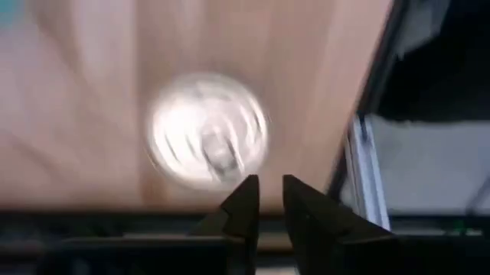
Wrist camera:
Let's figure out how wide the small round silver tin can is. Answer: The small round silver tin can has a width of 4.2 in.
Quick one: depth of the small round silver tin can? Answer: In camera coordinates, the small round silver tin can has a depth of 8.8 in.
